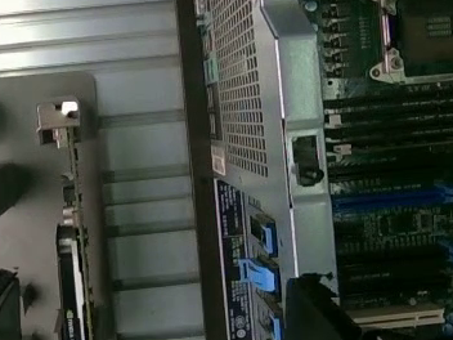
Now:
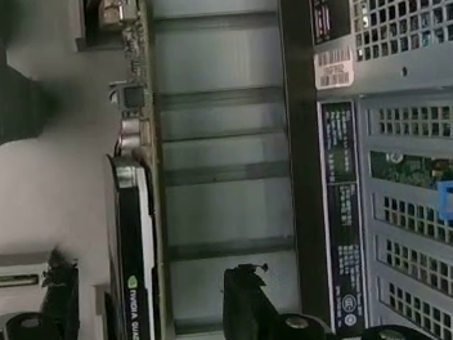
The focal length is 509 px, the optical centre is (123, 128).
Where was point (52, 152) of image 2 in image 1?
[26, 215]
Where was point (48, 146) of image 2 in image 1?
[23, 211]
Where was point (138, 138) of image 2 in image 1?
[72, 220]
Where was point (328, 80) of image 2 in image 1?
[217, 166]
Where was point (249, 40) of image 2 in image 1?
[172, 130]
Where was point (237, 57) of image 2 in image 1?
[160, 143]
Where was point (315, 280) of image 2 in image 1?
[216, 305]
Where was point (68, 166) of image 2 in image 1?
[38, 225]
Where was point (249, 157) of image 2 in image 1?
[174, 214]
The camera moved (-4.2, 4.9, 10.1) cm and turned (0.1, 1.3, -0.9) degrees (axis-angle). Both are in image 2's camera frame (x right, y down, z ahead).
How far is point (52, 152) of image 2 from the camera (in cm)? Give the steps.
Same point in image 1: (26, 215)
Lens distortion: small
Corrected for the turn = (26, 215) rotated by (-0.1, -1.3, 0.9) degrees = (13, 215)
Disparity in y = 215 − 152 = 63 px
Pixels from centre = 215 − 128 = 87 px
Depth = (focal length × move down − pixels from centre × move ahead) / disparity = (509 × 4.9 − 87 × 10.1) / 63 = (2494.1 − 878.7) / 63 = 1615.4 / 63 = 25.6 cm
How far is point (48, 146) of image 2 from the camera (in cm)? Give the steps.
Same point in image 1: (23, 211)
Lens distortion: small
Corrected for the turn = (23, 211) rotated by (-0.1, -1.3, 0.9) degrees = (10, 211)
Disparity in y = 211 − 146 = 65 px
Pixels from centre = 211 − 128 = 83 px
Depth = (focal length × move down − pixels from centre × move ahead) / disparity = (509 × 4.9 − 83 × 10.1) / 65 = (2494.1 − 838.3) / 65 = 1655.8 / 65 = 25.5 cm
